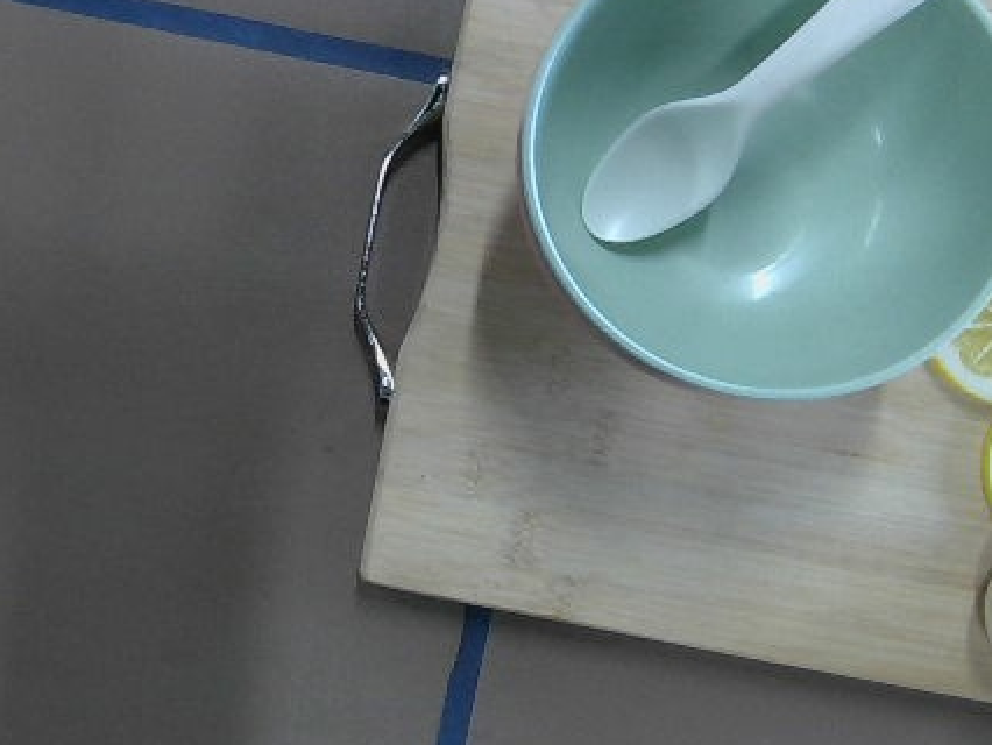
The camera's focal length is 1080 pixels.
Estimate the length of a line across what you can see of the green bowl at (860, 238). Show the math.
Real size ≈ 13.5 cm
Edges: (569, 16), (989, 296)
Apparent size = sqrt((989 - 569)^2 + (296 - 16)^2) = 505 px
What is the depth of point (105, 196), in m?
0.38
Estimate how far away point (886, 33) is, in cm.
30.9
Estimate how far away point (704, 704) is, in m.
0.37
